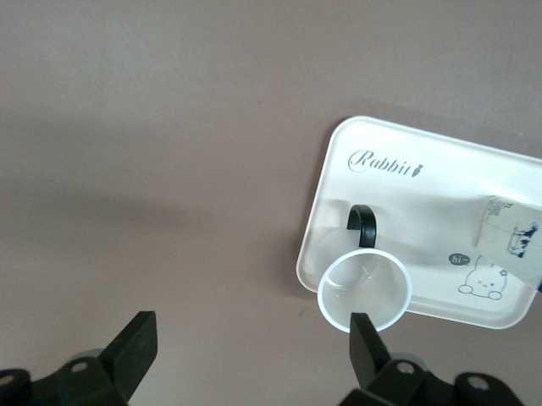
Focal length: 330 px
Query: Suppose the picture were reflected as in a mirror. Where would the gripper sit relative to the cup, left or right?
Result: right
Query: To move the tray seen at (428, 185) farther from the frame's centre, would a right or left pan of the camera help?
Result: left
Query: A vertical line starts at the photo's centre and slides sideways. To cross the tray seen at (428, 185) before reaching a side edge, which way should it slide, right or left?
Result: right
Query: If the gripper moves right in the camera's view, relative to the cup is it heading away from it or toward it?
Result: toward it
